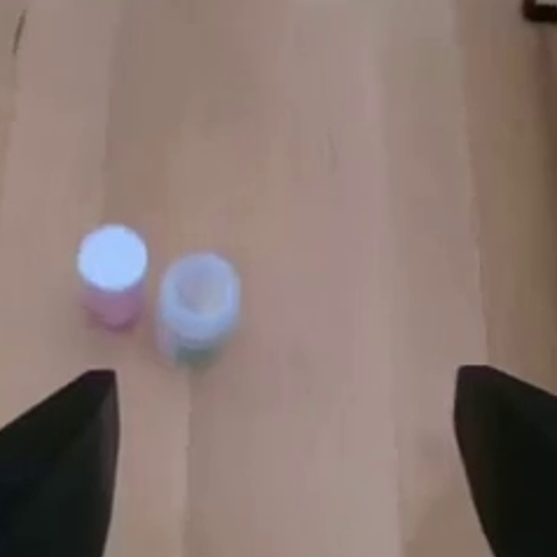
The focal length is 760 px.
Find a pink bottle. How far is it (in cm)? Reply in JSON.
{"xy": [111, 256], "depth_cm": 29.6}
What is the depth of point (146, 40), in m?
0.406
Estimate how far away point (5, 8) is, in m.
0.405
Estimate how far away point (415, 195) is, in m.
0.388
